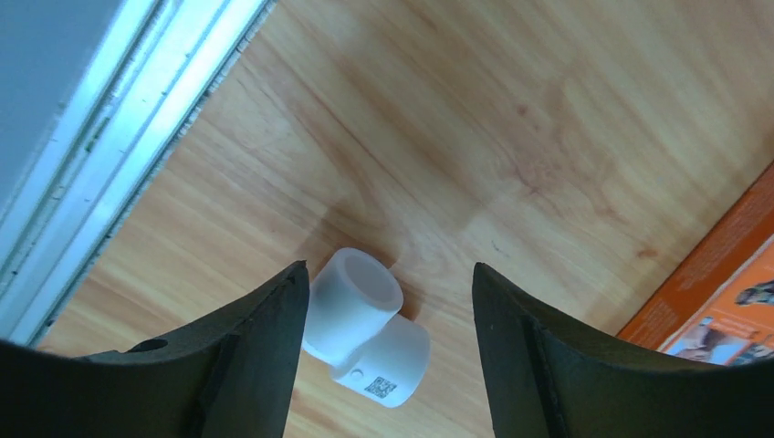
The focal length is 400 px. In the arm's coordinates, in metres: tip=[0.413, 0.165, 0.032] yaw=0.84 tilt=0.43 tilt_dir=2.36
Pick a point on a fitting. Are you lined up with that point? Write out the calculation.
Fitting: pixel (365, 327)
Where the gripper would land: (389, 239)
Gap right in the image ≈ -0.010 m
Gap up in the image ≈ -0.019 m
Image right, in the arm's axes = (cos(yaw), sin(yaw)) = (cos(0.84), sin(0.84)) = (0.667, 0.745)
Image up, in the arm's axes = (-sin(yaw), cos(yaw)) = (-0.745, 0.667)
Move = gap right × image right + gap up × image up = -0.010 × (0.667, 0.745) + (-0.019) × (-0.745, 0.667) = (0.007, -0.020) m
Target = tip + move = (0.413, 0.165) + (0.007, -0.020) = (0.420, 0.145) m
Length of the move = √(0.007² + (-0.020)²) = 0.021 m
Lined up (within 0.02 m)? 0.021 ≥ 0.02, so no
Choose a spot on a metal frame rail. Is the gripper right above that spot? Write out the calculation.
Metal frame rail: pixel (109, 128)
Where the gripper would land: (389, 239)
Gap right in the image ≈ -0.104 m
Gap up in the image ≈ 0.047 m
Image right, in the arm's axes = (cos(yaw), sin(yaw)) = (cos(0.84), sin(0.84)) = (0.667, 0.745)
Image up, in the arm's axes = (-sin(yaw), cos(yaw)) = (-0.745, 0.667)
Move = gap right × image right + gap up × image up = -0.104 × (0.667, 0.745) + 0.047 × (-0.745, 0.667) = (-0.104, -0.046) m
Target = tip + move = (0.413, 0.165) + (-0.104, -0.046) = (0.309, 0.119) m
Length of the move = √((-0.104)² + (-0.046)²) = 0.114 m
Lined up (within 0.02 m)? 0.114 ≥ 0.02, so no
